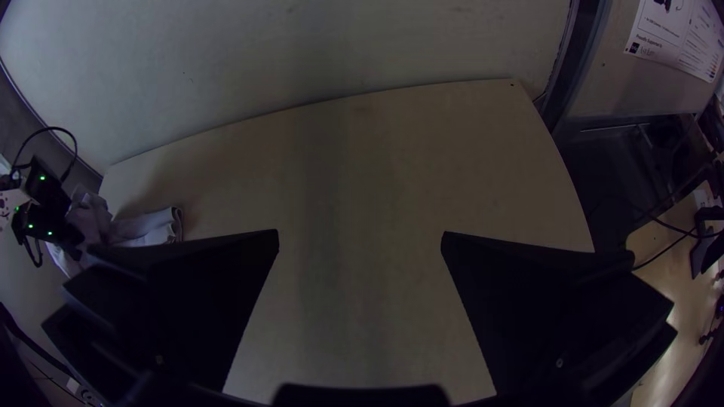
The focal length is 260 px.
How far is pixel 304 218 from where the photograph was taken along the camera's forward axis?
35.0cm

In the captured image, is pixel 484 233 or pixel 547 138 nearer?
pixel 484 233

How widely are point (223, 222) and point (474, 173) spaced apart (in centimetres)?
38.9

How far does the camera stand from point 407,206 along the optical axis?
13.10 inches

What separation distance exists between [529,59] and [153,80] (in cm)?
76.2

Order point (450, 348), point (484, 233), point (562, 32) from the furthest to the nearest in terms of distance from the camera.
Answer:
point (562, 32)
point (484, 233)
point (450, 348)

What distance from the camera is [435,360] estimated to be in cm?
22.7

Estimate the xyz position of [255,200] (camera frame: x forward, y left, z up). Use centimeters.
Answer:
(38.1, 16.5, -4.4)

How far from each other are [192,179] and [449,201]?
1.507 feet

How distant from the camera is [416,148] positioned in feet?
1.236

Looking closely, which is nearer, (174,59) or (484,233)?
(484,233)

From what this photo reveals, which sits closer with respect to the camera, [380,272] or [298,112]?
[380,272]

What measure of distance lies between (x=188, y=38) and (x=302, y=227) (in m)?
0.381

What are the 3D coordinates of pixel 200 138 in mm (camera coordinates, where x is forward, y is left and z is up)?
(493, 355, 75)

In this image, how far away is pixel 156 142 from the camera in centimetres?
54.0

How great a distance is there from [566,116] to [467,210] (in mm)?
477

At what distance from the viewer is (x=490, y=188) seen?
0.322 metres

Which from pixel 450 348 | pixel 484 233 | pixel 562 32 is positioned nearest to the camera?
pixel 450 348

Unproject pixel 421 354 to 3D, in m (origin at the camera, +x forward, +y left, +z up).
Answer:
(0.234, -0.069, -0.207)

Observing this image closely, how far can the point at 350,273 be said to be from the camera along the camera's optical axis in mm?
301

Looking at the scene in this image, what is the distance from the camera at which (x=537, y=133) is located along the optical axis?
1.147ft

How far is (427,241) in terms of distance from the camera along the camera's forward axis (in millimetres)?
304

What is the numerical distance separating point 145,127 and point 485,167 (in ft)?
2.487
